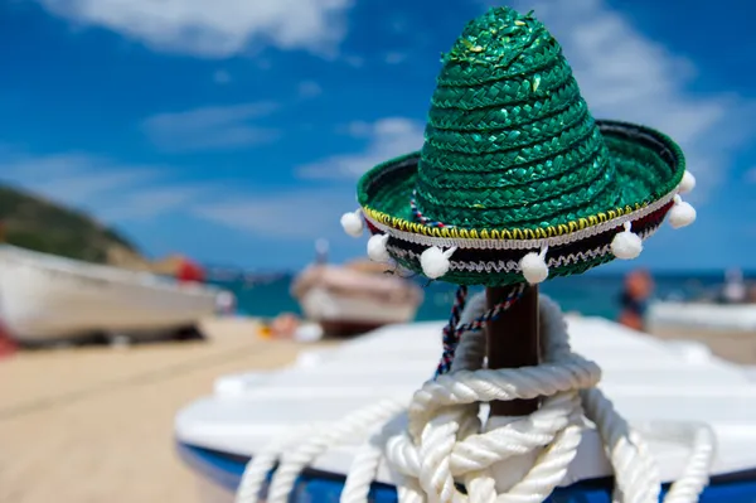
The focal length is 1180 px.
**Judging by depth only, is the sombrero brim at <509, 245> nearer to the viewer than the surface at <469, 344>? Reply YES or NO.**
YES.

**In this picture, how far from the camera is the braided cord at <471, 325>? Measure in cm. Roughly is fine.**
Approx. 52 cm.

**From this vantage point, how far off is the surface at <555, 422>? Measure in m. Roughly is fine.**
Approx. 0.50 m.

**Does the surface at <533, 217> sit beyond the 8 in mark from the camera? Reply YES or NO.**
YES.

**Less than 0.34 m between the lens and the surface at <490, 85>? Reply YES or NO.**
NO.

